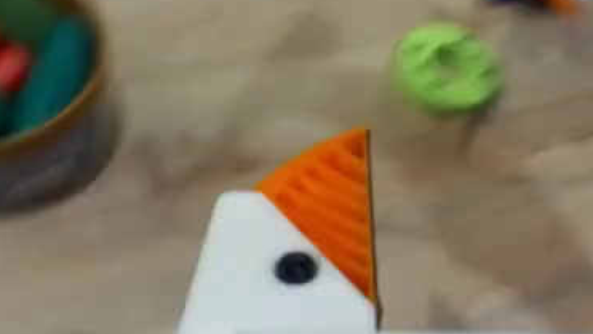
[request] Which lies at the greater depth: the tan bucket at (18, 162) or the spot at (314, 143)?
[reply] My answer is the spot at (314, 143).
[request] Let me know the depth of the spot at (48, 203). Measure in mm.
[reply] Close to 388 millimeters.
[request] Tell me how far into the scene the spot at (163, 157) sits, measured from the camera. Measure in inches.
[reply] I'd say 16.2 inches.
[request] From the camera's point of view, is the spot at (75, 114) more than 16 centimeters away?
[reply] Yep.
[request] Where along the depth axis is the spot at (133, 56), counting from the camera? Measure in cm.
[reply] 44.3 centimeters.
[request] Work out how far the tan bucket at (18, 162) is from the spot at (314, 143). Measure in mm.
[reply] Straight line: 190 millimeters.
